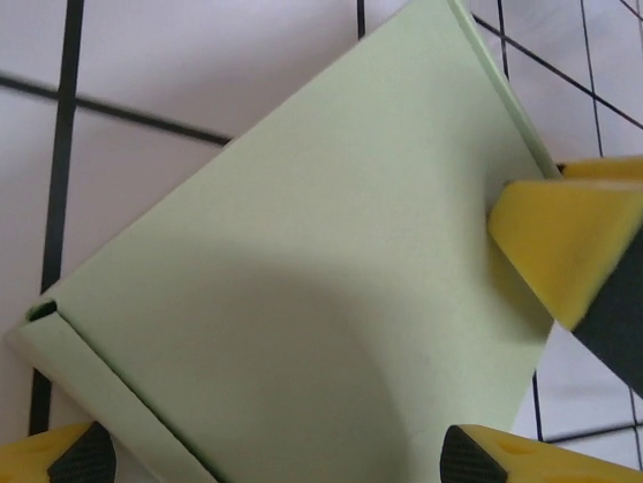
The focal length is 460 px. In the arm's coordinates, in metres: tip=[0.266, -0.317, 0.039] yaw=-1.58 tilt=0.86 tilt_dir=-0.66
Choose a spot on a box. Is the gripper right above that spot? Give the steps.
Box: at (297, 310)
Spot straight below the gripper: (278, 445)
Offset right in the image ~ -0.002 m
Offset up in the image ~ 0.027 m
Image right, in the arm's axes = (cos(yaw), sin(yaw)) = (cos(-1.58), sin(-1.58)) = (-0.009, -1.000)
Image up, in the arm's axes = (-sin(yaw), cos(yaw)) = (1.000, -0.009)
Move = offset right * image right + offset up * image up = -0.002 * (-0.009, -1.000) + 0.027 * (1.000, -0.009) = (0.027, 0.002) m
Target = tip + move = (0.266, -0.317) + (0.027, 0.002) = (0.293, -0.315) m
Length of the move = sqrt(0.027**2 + 0.002**2) = 0.027 m
Lined up (within 0.02 m)? 0.027 >= 0.02, so no
